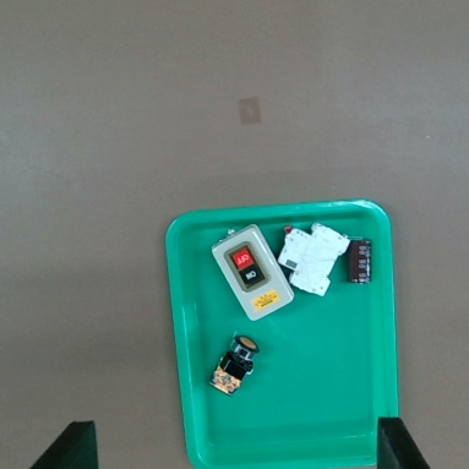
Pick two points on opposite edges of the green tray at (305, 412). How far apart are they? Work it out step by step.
Real size ≈ 26.2 cm
Edge pixels: (177, 345), (394, 330)
Size in the image = sqrt((394 - 177)^2 + (345 - 330)^2) = 218 px
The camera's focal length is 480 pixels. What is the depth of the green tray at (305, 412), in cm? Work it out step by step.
Depth = focal length * real size / size in the image = 480 * 26.2 / 218 = 57.7 cm
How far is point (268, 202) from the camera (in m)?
0.574
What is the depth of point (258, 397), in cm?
60.2
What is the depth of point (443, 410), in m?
0.608
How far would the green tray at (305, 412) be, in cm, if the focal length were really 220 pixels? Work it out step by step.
Depth = focal length * real size / size in the image = 220 * 26.2 / 218 = 26.4 cm
